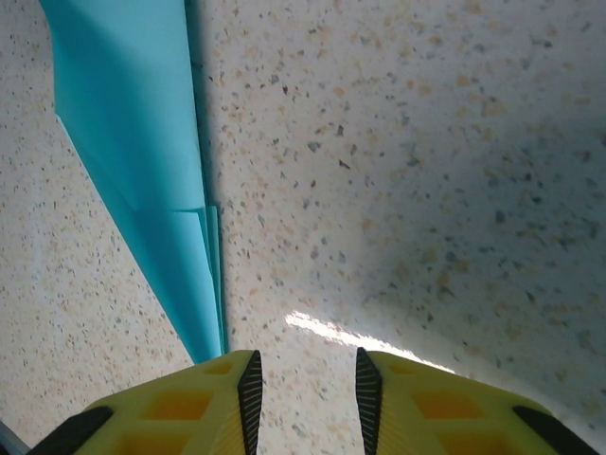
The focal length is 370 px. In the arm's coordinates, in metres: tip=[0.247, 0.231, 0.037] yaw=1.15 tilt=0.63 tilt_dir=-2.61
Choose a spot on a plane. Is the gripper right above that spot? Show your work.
Plane: pixel (142, 171)
Going straight down, the gripper lands at: (356, 330)
Error right in the image ≈ -0.097 m
Error up in the image ≈ 0.054 m
Image right, in the arm's axes = (cos(yaw), sin(yaw)) = (cos(1.15), sin(1.15)) = (0.408, 0.913)
Image up, in the arm's axes = (-sin(yaw), cos(yaw)) = (-0.913, 0.408)
Move = error right × image right + error up × image up = -0.097 × (0.408, 0.913) + 0.054 × (-0.913, 0.408) = (-0.089, -0.067) m
Target = tip + move = (0.247, 0.231) + (-0.089, -0.067) = (0.158, 0.164) m
Distance to move = √((-0.089)² + (-0.067)²) = 0.111 m
Lined up (within 0.02 m)? 0.111 ≥ 0.02, so no
